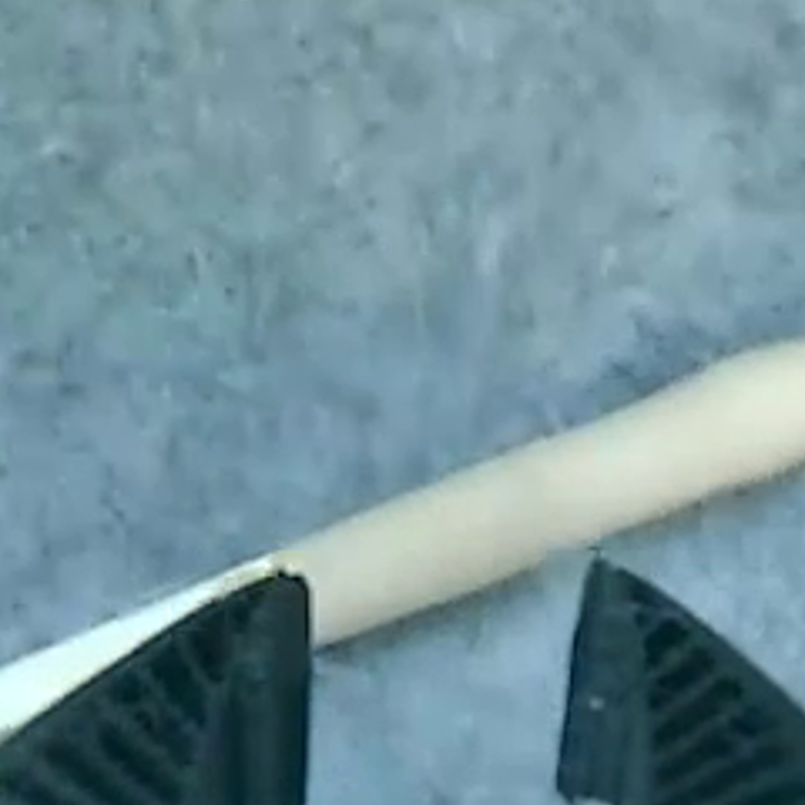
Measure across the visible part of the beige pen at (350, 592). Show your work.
Real span ≈ 1.1 cm
Edge pixels: (325, 528), (365, 628)
Span in the image = √((365 - 325)² + (628 - 528)²) = 108 px
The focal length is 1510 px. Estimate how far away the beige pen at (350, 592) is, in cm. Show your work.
Distance = focal length · real span / span in the image = 1510 · 1.1 / 108 = 15.4 cm
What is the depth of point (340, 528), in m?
0.16
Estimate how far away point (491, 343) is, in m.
0.15
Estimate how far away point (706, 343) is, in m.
0.15
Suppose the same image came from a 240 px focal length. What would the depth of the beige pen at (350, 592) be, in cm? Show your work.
Distance = focal length · real span / span in the image = 240 · 1.1 / 108 = 2.4 cm
